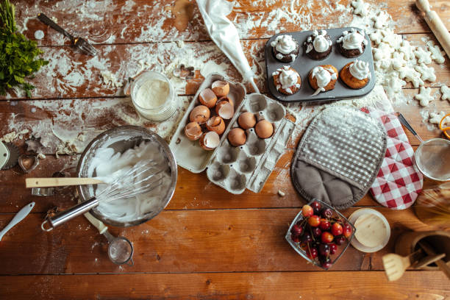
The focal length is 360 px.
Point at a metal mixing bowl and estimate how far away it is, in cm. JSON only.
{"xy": [120, 145], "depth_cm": 82.4}
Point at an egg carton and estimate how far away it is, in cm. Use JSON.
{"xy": [239, 157], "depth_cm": 84.5}
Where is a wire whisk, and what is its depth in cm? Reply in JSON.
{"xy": [116, 190], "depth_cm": 79.2}
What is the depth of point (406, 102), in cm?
91.0
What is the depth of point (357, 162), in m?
0.886
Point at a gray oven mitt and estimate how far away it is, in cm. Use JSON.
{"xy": [339, 156], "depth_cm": 89.2}
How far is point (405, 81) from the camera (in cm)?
91.4
